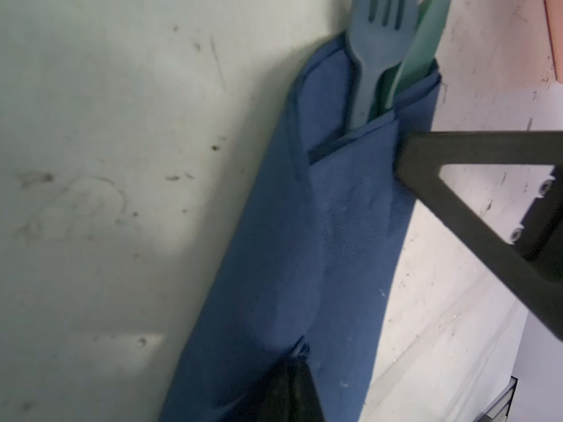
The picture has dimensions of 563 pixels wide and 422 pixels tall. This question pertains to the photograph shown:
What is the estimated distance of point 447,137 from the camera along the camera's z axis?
0.10m

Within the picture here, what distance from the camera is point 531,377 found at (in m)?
0.56

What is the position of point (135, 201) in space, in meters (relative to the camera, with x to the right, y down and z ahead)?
(-0.034, -0.002, 0.071)

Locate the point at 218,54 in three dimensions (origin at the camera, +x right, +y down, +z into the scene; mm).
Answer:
(-16, -37, 75)

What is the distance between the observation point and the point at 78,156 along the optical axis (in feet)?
0.20

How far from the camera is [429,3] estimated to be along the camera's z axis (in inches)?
4.09

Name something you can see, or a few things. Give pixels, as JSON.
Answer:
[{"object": "paper napkin", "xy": [289, 250]}]

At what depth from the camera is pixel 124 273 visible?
72mm

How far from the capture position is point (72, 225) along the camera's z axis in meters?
0.06

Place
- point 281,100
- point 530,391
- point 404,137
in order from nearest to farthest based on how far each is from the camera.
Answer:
point 281,100, point 404,137, point 530,391

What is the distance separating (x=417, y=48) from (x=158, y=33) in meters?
0.09

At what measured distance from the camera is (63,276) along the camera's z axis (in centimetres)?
6.5

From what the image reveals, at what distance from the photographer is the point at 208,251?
8.6 cm

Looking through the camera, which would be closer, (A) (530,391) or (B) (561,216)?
(B) (561,216)

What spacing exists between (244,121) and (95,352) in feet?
0.22

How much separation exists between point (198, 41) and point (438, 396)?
1.013 feet

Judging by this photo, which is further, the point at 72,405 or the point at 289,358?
the point at 289,358

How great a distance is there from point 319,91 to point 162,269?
0.220 feet
